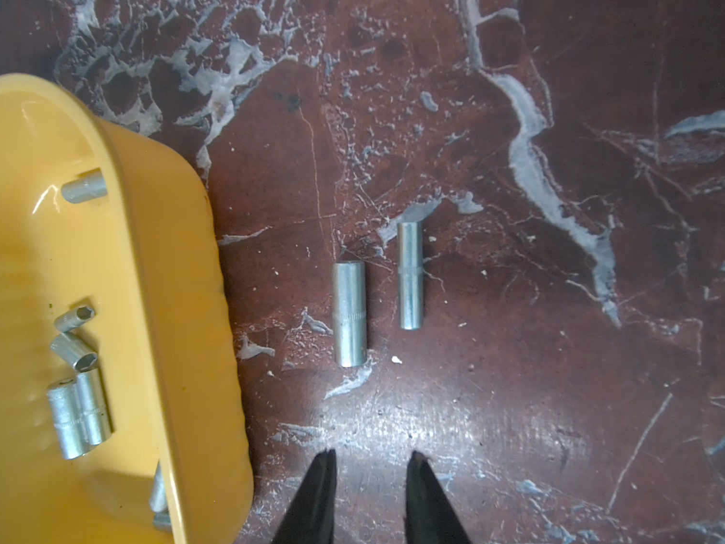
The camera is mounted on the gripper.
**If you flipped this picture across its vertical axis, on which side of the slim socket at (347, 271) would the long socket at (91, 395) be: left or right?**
Right.

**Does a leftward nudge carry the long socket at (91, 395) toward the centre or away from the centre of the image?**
Away from the centre.

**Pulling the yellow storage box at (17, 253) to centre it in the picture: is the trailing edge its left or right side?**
Left.

